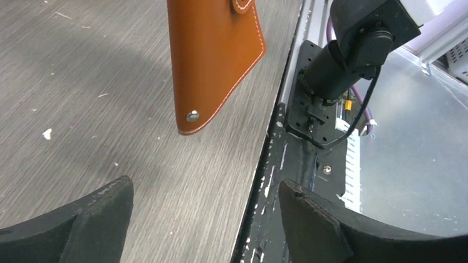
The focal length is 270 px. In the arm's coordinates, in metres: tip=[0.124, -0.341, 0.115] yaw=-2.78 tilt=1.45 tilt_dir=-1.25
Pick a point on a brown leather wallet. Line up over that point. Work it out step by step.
Brown leather wallet: pixel (216, 36)
Spot straight below the gripper: (166, 233)
Gap right in the picture ≈ -0.015 m (measured parallel to the ground, though from here the point appears right of the landing spot)
Gap up in the picture ≈ 0.048 m
Picture right, in the arm's axes = (cos(yaw), sin(yaw)) = (cos(-2.78), sin(-2.78)) = (-0.935, -0.354)
Picture up, in the arm's axes = (-sin(yaw), cos(yaw)) = (0.354, -0.935)
Move = gap right × picture right + gap up × picture up = -0.015 × (-0.935, -0.354) + 0.048 × (0.354, -0.935) = (0.031, -0.040) m
Goal = tip + move = (0.124, -0.341) + (0.031, -0.040) = (0.155, -0.381) m
Length of the move = √(0.031² + (-0.040)²) = 0.051 m
Lined up before the move (within 0.02 m)? 0.051 ≥ 0.02, so no
